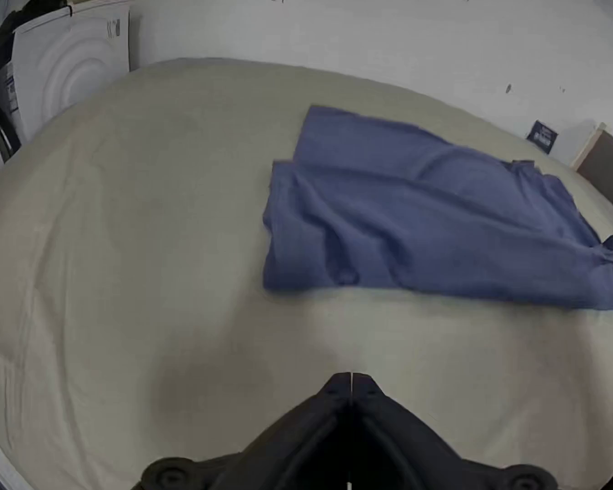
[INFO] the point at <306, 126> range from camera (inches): 14
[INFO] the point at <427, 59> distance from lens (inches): 30
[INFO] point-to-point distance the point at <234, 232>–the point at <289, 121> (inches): 9
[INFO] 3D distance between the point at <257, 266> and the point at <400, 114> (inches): 19
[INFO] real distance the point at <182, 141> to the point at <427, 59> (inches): 37
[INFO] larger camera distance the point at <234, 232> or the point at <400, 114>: point at <400, 114>
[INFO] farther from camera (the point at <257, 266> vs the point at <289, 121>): point at <289, 121>
